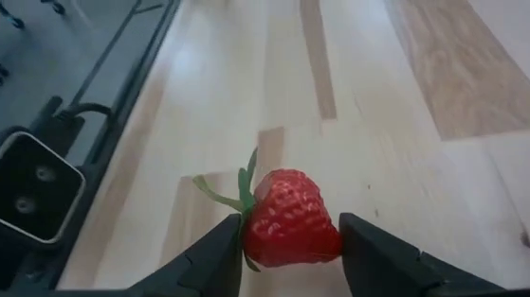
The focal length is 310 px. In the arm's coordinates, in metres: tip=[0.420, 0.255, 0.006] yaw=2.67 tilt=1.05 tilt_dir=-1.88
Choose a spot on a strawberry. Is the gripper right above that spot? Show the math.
Strawberry: pixel (288, 219)
Where the gripper would land: (291, 224)
Gap right in the image ≈ 0.000 m
Gap up in the image ≈ -0.004 m
Image right, in the arm's axes = (cos(yaw), sin(yaw)) = (cos(2.67), sin(2.67)) = (-0.891, 0.454)
Image up, in the arm's axes = (-sin(yaw), cos(yaw)) = (-0.454, -0.891)
Move = gap right * image right + gap up * image up = 0.000 * (-0.891, 0.454) + (-0.004) * (-0.454, -0.891) = (0.002, 0.004) m
Goal = tip + move = (0.420, 0.255) + (0.002, 0.004) = (0.422, 0.259) m
Distance to move = sqrt(0.002^2 + 0.004^2) = 0.004 m
Lined up (within 0.02 m)? 0.004 < 0.02, so yes
